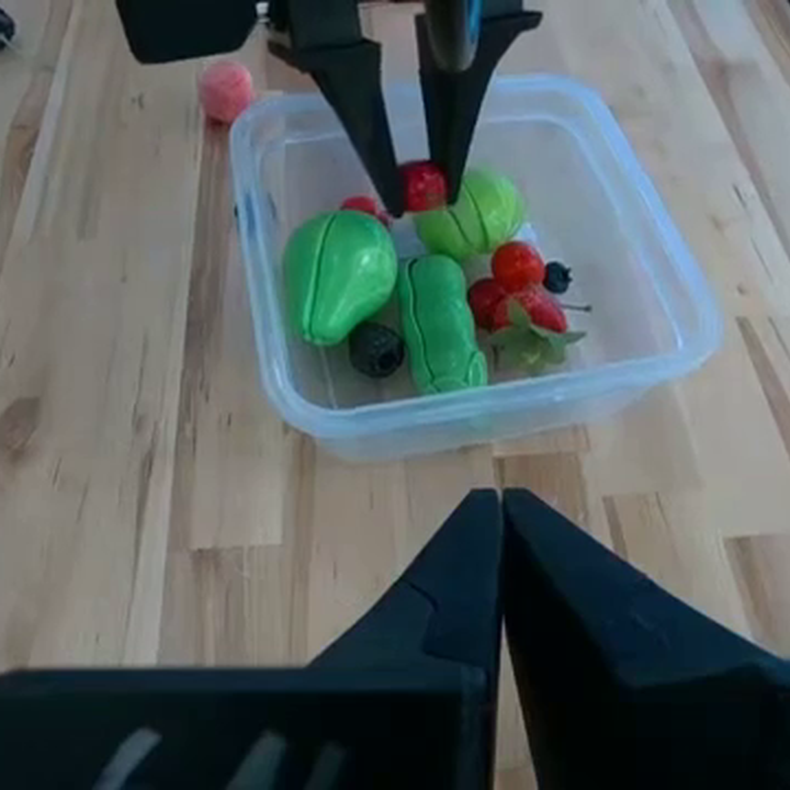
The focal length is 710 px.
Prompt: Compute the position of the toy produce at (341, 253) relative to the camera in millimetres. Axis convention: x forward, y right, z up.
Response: [303, -41, 62]

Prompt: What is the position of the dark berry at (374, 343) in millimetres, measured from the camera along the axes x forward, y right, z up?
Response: [314, -28, 24]

